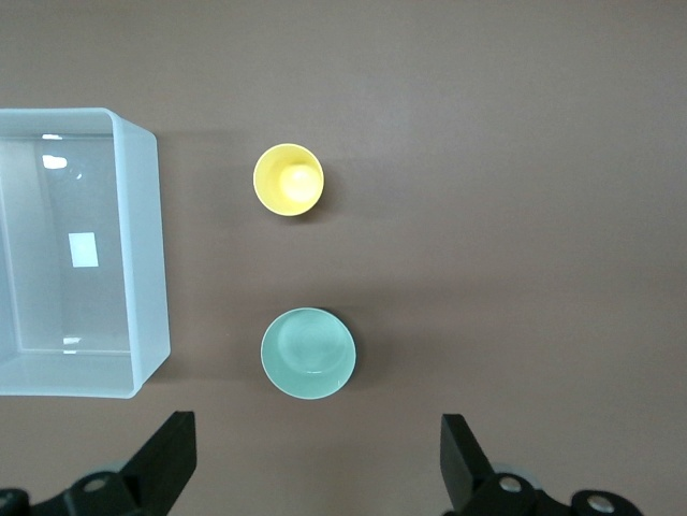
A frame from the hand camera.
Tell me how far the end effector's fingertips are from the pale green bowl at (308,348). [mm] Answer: I'd put it at 410 mm.
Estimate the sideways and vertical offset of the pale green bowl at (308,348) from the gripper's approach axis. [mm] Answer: The gripper should go 43 mm to the left and 90 mm down.
